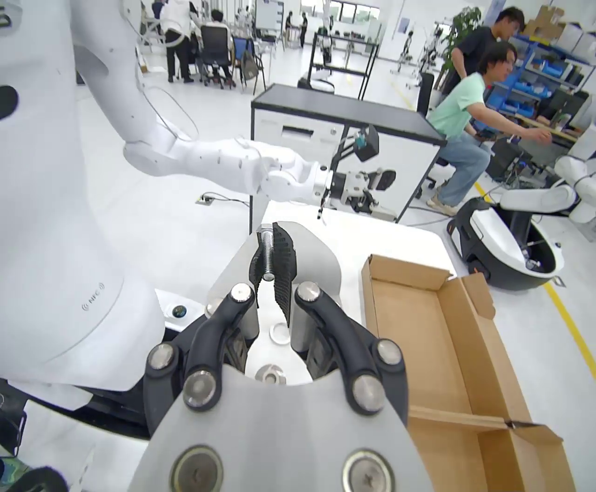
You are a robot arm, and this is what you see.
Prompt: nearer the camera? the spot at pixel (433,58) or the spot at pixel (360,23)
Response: The spot at pixel (433,58)

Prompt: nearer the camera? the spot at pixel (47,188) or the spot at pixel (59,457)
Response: The spot at pixel (47,188)

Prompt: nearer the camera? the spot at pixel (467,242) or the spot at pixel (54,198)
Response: The spot at pixel (54,198)

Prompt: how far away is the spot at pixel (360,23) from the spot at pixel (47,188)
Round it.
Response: 6.8 meters

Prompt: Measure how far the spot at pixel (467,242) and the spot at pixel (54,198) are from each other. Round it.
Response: 2.1 meters

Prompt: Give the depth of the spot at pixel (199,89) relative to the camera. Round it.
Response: 3.7 meters

